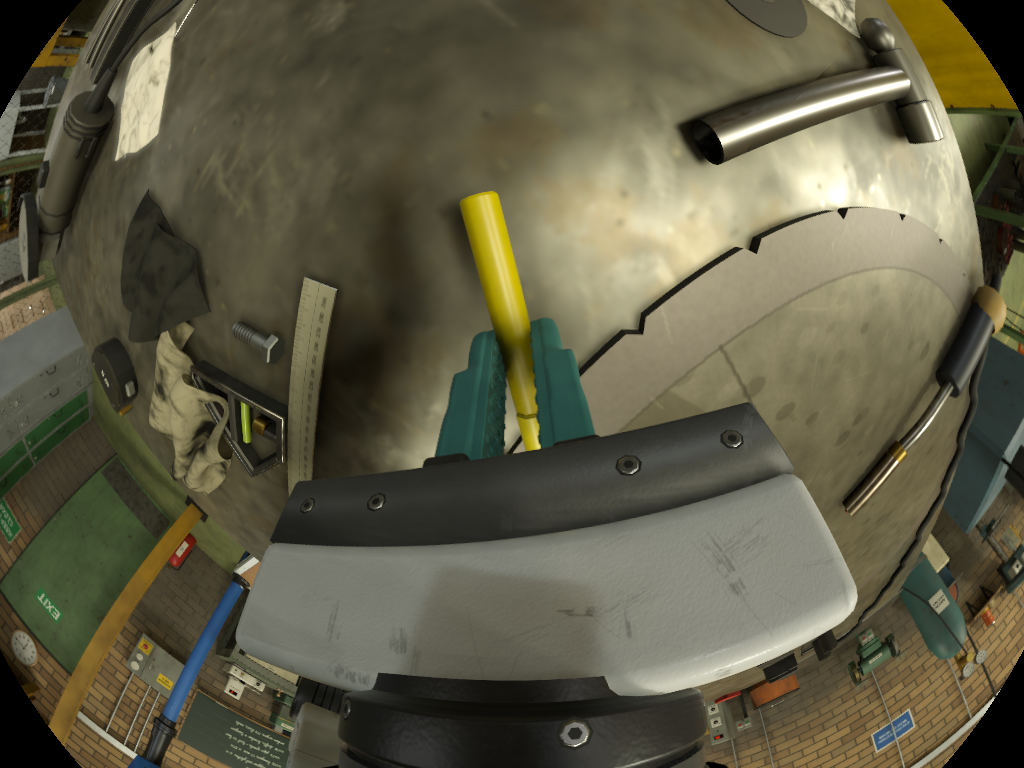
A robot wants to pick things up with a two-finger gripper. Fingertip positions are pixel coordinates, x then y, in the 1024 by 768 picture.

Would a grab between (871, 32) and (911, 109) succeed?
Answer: No

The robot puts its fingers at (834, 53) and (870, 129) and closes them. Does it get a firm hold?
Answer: Yes

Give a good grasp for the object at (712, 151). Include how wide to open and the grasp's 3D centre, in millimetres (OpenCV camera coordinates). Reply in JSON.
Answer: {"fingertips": [[806, 66], [844, 131]], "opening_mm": 50, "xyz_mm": [204, -184, 100]}

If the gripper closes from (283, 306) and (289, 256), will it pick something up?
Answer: No

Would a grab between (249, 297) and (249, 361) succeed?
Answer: Yes

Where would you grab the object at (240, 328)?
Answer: [[265, 364], [269, 311]]

